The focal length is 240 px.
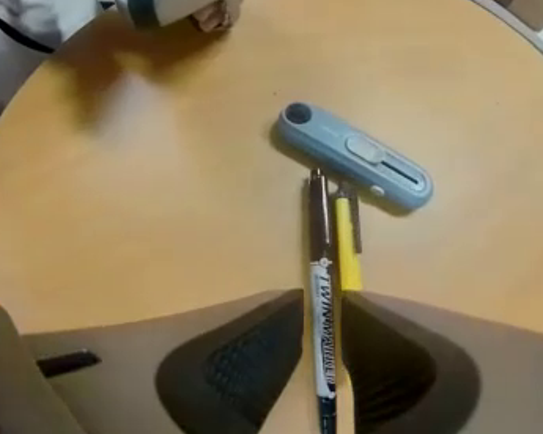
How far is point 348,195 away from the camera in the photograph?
133mm

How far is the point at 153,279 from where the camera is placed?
0.433ft

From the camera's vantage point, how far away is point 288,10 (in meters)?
0.183

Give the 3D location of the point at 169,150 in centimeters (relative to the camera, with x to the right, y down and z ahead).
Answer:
(-6.7, -4.1, 14.8)

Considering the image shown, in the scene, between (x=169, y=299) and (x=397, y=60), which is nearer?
(x=169, y=299)

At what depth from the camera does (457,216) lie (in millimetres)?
140

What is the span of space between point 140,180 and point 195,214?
0.043 m

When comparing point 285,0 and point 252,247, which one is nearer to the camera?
point 252,247

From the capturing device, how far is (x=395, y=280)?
13.0 cm

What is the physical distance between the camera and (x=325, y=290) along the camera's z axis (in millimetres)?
123

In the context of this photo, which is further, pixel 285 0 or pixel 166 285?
pixel 285 0

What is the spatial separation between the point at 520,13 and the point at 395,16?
40.1 centimetres

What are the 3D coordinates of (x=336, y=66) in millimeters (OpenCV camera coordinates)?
(50, -125, 166)

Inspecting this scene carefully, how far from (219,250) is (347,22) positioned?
9.56 inches

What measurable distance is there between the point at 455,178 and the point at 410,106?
0.073 metres

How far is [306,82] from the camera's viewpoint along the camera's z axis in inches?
6.34

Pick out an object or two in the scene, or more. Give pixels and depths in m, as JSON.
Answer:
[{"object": "blue cutter", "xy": [354, 156], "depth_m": 0.129}, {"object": "yellow pen", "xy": [348, 249], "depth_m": 0.126}, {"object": "dark pen", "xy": [321, 318], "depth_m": 0.120}]

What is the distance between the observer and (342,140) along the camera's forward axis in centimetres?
13.0
